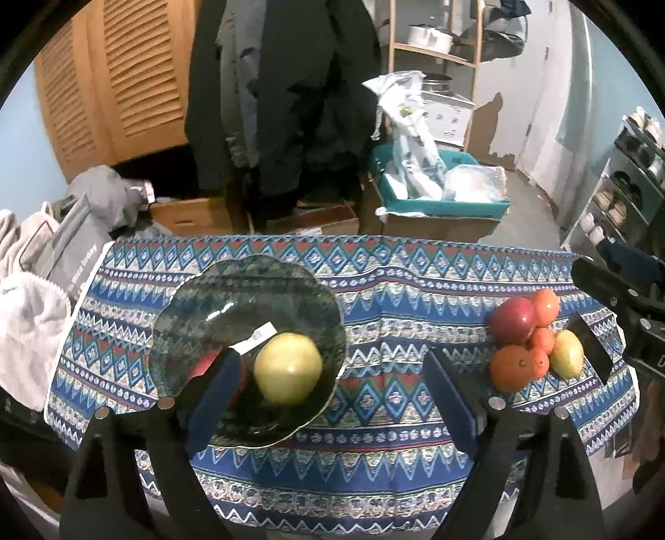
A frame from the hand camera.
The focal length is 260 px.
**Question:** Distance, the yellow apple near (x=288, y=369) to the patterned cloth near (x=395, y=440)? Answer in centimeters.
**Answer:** 13.0cm

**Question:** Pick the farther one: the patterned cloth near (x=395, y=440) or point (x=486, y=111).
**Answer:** point (x=486, y=111)

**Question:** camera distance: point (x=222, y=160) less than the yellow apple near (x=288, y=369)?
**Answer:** nope

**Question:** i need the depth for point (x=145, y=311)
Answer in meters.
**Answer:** 0.325m

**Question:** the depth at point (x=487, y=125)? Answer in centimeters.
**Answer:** 126.0cm

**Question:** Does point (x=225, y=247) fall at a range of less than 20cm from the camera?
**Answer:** nope

